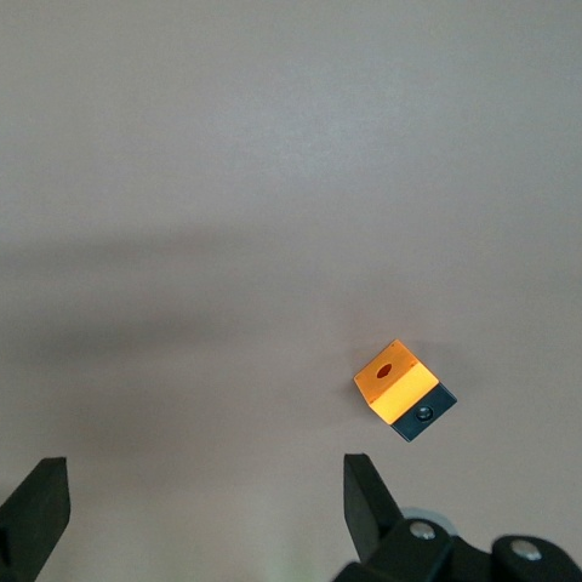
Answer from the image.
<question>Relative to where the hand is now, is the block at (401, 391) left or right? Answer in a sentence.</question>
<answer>Compared with the jaws, the block at (401, 391) is off to the right.</answer>
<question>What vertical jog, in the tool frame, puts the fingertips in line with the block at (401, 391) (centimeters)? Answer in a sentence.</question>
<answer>The gripper's vertical error to the block at (401, 391), expressed in its own frame, is 8.2 cm down.</answer>
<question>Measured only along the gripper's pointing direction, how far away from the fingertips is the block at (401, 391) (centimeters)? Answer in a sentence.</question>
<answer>Along where the gripper points, the separation between its tips and the block at (401, 391) is 32.2 cm.</answer>
